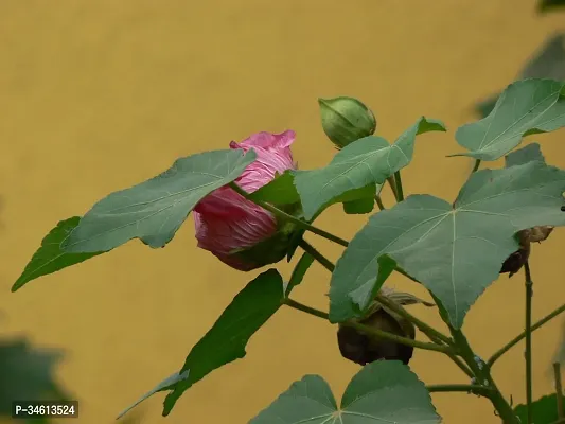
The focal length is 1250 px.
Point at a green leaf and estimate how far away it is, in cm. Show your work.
Pixel: (156, 202)
Edge pixels: (65, 249), (253, 152)
Apparent span = √((253 - 65)² + (249 - 152)²) = 212 px
Actual span ≈ 7.9 cm
Depth = focal length × actual span / apparent span = 1250 × 7.9 / 212 = 46.6 cm
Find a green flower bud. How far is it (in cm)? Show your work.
Pixel: (346, 120)
Edge pixels: (320, 110), (374, 130)
Apparent span = √((374 - 320)² + (130 - 110)²) = 58 px
Actual span ≈ 2.5 cm
Depth = focal length × actual span / apparent span = 1250 × 2.5 / 58 = 53.9 cm
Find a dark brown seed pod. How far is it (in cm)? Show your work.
Pixel: (374, 343)
Edge pixels: (339, 345), (415, 332)
Apparent span = √((415 - 339)² + (345 - 332)²) = 77 px
Actual span ≈ 3.1 cm
Depth = focal length × actual span / apparent span = 1250 × 3.1 / 77 = 50.3 cm
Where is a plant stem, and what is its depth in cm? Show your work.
Pixel: (368, 328)
Edge pixels: (283, 302), (448, 351)
Apparent span = √((448 - 283)² + (351 - 302)²) = 172 px
Actual span ≈ 6.6 cm
Depth = focal length × actual span / apparent span = 1250 × 6.6 / 172 = 48.0 cm
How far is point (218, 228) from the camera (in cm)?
47.5
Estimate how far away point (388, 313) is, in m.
0.501
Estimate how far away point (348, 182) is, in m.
0.446
